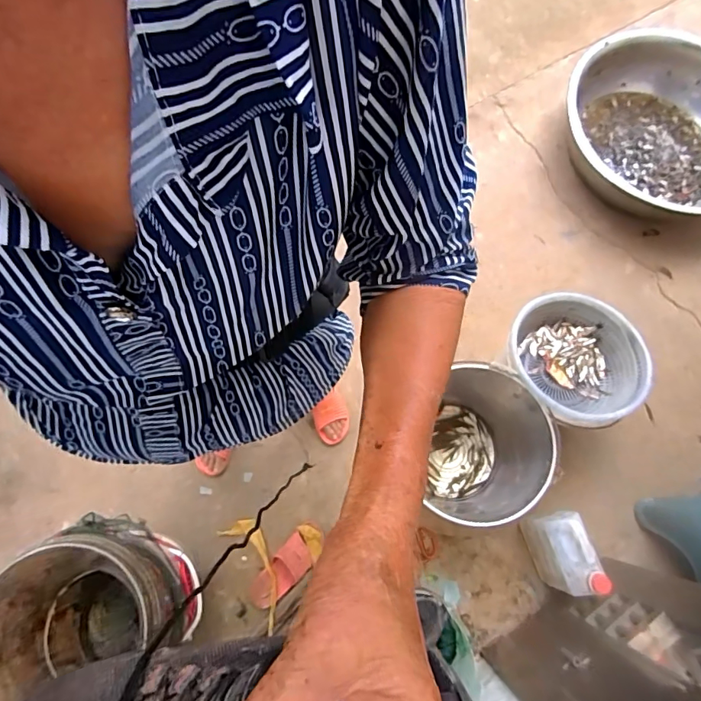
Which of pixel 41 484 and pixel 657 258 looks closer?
pixel 41 484

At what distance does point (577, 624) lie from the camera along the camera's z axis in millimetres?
980

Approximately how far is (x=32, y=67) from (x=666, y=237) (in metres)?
1.589

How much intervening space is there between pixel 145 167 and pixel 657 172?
1637 mm

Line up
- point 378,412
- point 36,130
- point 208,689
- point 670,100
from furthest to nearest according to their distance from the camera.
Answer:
point 670,100 → point 378,412 → point 208,689 → point 36,130

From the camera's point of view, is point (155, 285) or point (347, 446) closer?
point (155, 285)

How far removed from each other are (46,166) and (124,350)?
11.7 cm

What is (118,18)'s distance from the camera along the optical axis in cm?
13.2

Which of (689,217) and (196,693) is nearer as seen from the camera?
(196,693)

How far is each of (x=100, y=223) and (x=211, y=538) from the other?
1.072 m

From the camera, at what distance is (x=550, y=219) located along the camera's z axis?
4.565 ft

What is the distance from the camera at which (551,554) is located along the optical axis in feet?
3.299

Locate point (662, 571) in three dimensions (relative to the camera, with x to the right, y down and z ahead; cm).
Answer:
(72.5, 51.4, 105.9)

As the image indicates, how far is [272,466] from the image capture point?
115.6 cm

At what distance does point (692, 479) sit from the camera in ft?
3.893

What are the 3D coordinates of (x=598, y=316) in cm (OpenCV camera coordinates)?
(58.1, -8.0, 106.9)

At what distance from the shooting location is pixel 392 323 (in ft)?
0.944

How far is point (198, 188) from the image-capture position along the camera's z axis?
171 millimetres

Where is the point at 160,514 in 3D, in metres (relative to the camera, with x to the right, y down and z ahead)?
(-0.466, 0.402, 1.119)

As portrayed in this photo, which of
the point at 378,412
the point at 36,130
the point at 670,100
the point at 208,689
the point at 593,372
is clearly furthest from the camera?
the point at 670,100

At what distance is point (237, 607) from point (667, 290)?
4.699 ft

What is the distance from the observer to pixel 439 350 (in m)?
0.278

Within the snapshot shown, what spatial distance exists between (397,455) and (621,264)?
1398 mm
